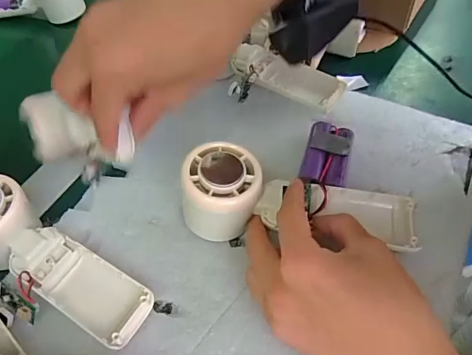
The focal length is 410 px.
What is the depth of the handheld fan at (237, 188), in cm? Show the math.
Opposite edges: (181, 189), (414, 202)
Physical span: about 17.0 cm
Apparent span = sqrt((414 - 181)^2 + (202 - 189)^2) = 233 px
Depth = focal length * physical span / apparent span = 410 * 17.0 / 233 = 29.9 cm
